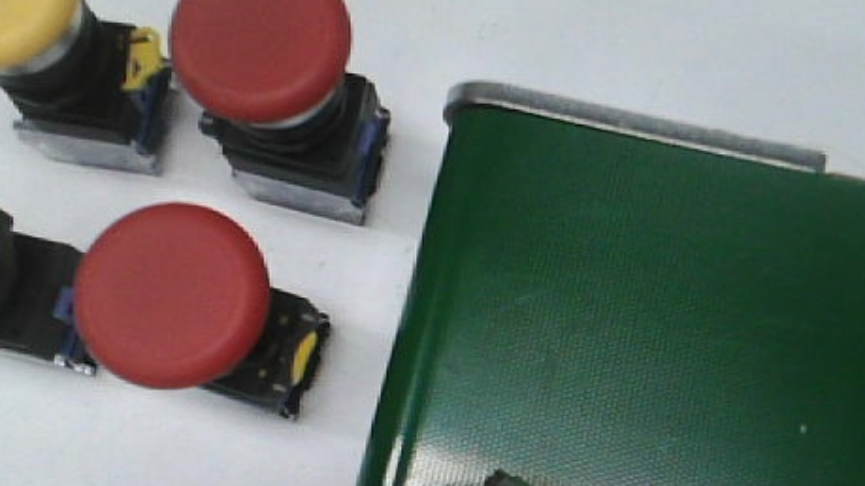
Is the red button near 174,281 small enough across to fit a 1.6 cm opening? Write 1 for yes and 0 for no. Answer: 0
Let me know the depth of the red button near 174,281. Roughly is fine. Answer: The z-distance from the camera to the red button near 174,281 is 18 cm.
